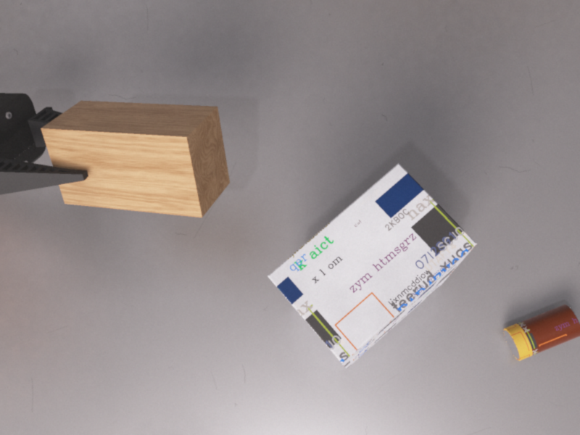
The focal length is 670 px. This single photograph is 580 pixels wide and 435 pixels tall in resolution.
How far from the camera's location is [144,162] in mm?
425

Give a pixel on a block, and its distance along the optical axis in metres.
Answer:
(141,156), 0.424 metres

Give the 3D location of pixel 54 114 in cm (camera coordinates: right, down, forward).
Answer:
(-17.8, -7.8, 50.8)

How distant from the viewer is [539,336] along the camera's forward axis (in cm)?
49.9

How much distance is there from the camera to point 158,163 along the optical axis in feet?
1.39

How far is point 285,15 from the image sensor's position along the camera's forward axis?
61.1 centimetres

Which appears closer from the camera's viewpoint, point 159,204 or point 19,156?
point 159,204

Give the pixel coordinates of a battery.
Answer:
[542, 332]

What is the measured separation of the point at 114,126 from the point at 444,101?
28.9cm

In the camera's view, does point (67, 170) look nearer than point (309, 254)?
No

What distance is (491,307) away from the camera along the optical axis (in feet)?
1.75

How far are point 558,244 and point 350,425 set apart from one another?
0.22 m

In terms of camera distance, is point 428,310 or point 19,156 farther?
point 428,310

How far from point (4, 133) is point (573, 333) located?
44.2 cm

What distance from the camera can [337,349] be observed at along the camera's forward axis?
373mm

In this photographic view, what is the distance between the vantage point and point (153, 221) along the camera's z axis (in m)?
0.58

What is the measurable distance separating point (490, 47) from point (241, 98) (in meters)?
0.22

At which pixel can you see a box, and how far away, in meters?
(373, 264), 0.382 meters

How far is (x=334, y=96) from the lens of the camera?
58.8 centimetres

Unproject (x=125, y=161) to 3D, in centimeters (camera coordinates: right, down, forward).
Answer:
(-10.6, -3.6, 43.0)
